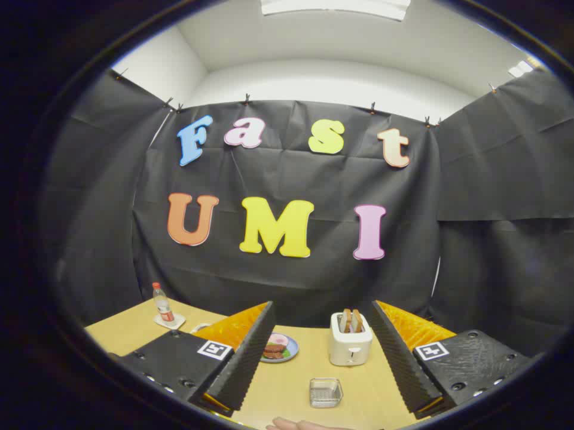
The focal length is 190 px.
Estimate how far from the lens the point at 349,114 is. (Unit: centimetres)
roughly 94.3 cm

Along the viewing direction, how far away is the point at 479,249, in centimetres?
roughly 47.0 cm

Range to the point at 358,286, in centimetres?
roughly 84.6 cm

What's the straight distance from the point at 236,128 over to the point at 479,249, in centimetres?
roughly 142.4 cm

